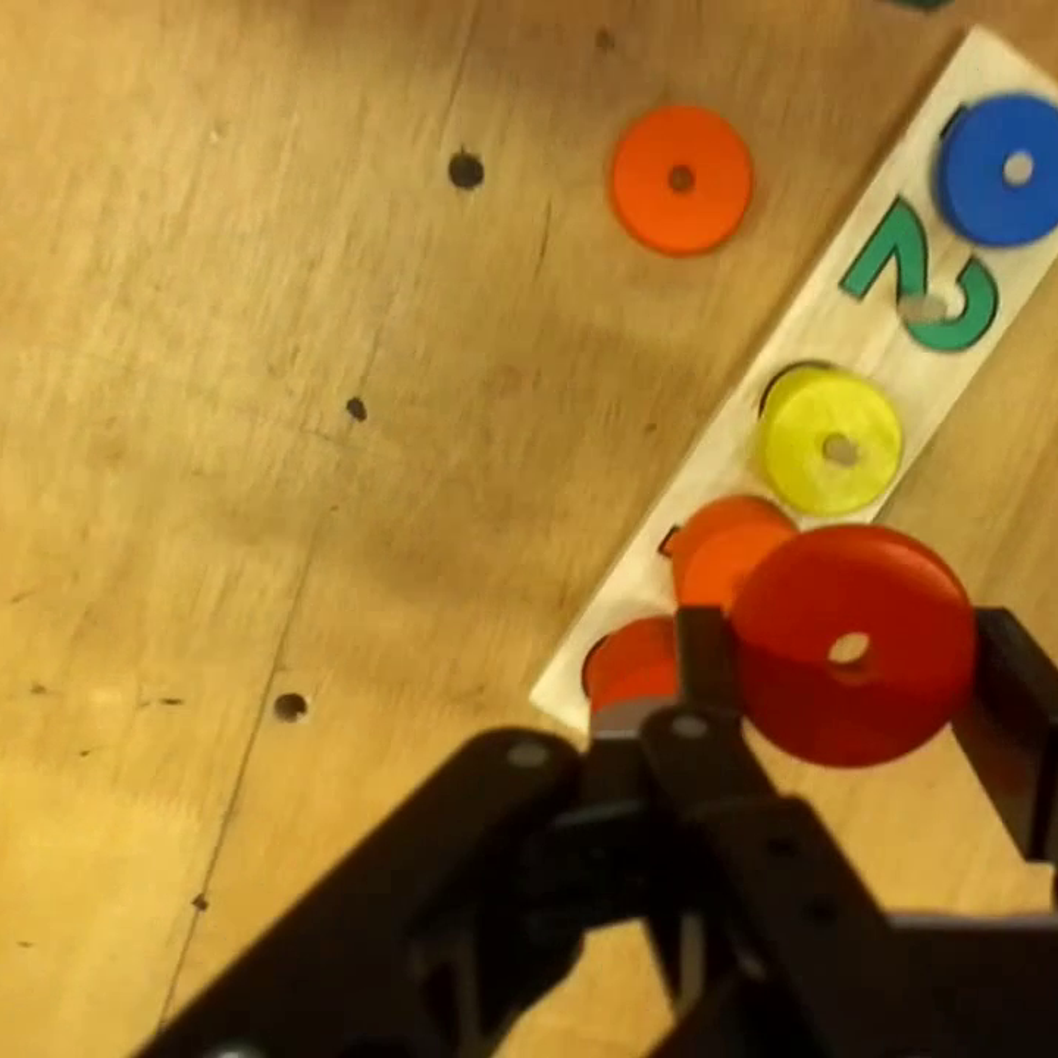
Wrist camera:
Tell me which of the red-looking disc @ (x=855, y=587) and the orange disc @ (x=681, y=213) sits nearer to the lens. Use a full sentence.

Of the red-looking disc @ (x=855, y=587) and the orange disc @ (x=681, y=213), the one in front from the camera's view is the red-looking disc.

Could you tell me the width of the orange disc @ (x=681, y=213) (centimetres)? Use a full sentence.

A gripper closing on the orange disc @ (x=681, y=213) needs an opening of about 3.7 centimeters.

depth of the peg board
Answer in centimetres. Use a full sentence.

The estimated depth of the peg board from the camera is 29.1 centimeters.

